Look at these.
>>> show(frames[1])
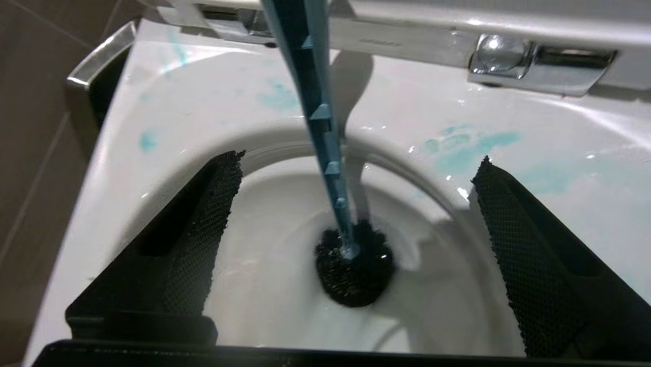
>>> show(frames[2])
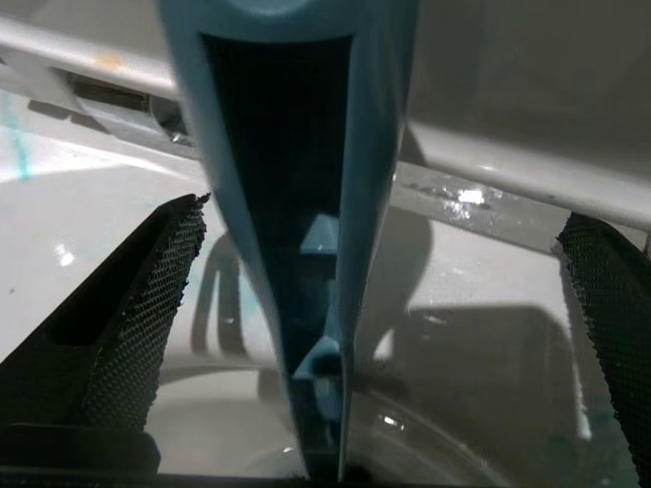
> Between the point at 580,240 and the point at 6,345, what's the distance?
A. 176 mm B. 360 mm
A. 176 mm
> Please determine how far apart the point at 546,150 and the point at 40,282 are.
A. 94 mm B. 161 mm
B. 161 mm
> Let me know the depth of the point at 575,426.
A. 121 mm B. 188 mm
A. 121 mm
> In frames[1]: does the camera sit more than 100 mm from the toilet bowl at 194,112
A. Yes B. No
A. Yes
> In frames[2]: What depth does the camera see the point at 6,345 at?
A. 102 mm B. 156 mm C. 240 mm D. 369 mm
B. 156 mm
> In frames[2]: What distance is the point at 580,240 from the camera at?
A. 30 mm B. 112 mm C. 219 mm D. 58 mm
B. 112 mm
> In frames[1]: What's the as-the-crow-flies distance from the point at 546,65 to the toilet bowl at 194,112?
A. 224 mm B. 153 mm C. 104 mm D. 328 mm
A. 224 mm
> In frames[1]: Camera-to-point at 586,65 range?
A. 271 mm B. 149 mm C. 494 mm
B. 149 mm
